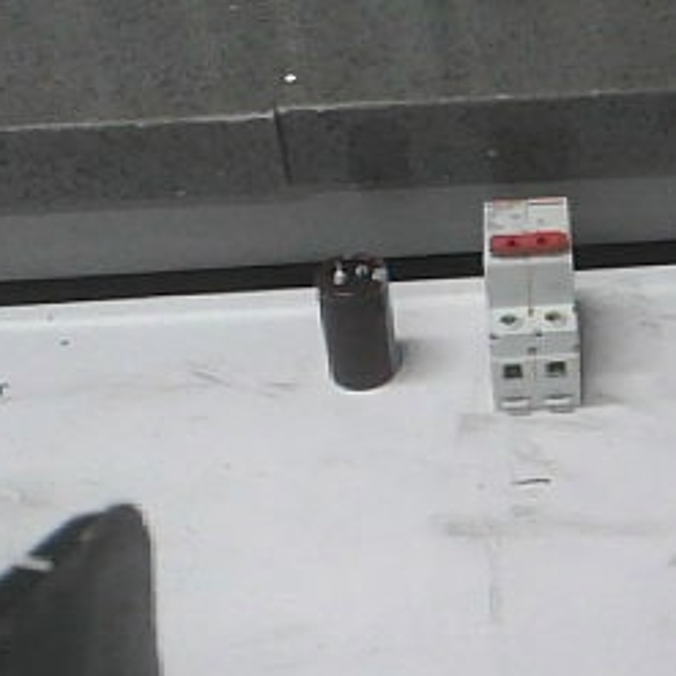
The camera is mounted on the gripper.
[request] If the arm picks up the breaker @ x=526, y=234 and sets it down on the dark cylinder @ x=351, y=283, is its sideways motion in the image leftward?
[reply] Yes.
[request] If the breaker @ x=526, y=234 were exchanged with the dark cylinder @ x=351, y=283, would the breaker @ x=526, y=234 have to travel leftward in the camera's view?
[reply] Yes.
